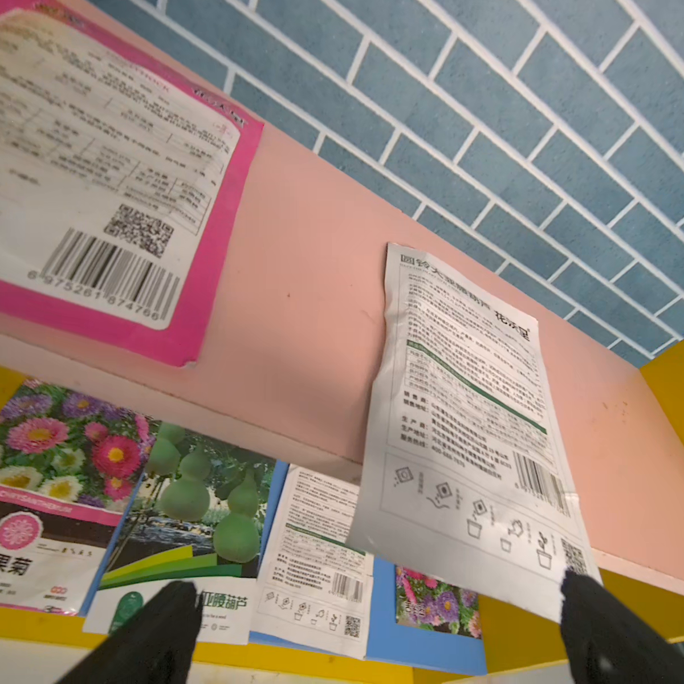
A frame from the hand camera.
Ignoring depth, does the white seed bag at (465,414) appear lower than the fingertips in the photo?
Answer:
No
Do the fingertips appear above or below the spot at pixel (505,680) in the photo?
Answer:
Above
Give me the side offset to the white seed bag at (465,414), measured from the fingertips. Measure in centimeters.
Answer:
3.8 cm to the right
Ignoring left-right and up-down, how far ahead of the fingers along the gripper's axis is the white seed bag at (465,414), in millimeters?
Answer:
Approximately 76 mm
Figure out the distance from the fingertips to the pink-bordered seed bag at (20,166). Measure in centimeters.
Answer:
Approximately 15.8 cm
